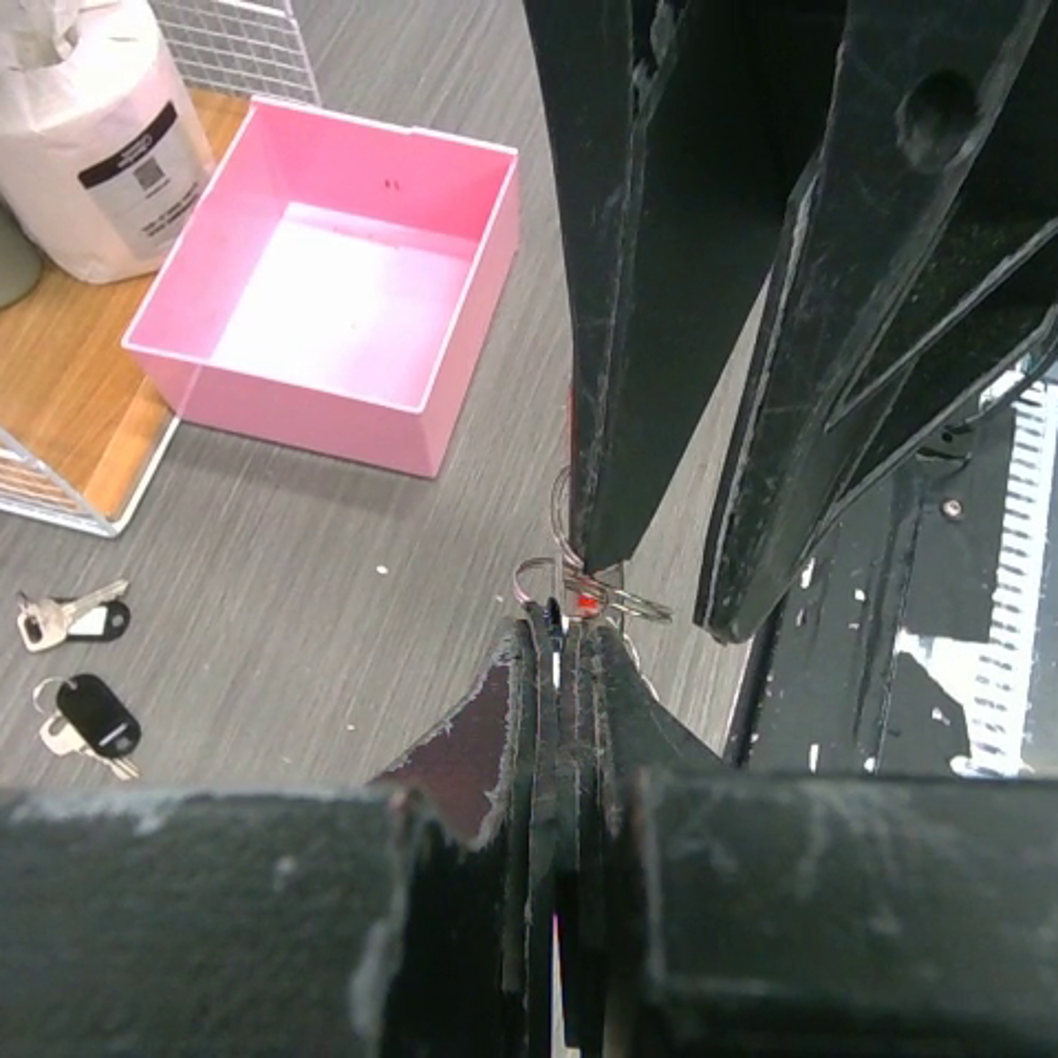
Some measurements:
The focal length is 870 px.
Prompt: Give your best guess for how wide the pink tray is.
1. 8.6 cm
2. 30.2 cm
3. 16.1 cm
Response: 3. 16.1 cm

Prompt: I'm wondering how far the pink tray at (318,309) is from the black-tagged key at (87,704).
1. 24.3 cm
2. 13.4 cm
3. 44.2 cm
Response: 1. 24.3 cm

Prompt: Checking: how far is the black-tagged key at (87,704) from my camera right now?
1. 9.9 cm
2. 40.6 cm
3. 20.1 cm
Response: 2. 40.6 cm

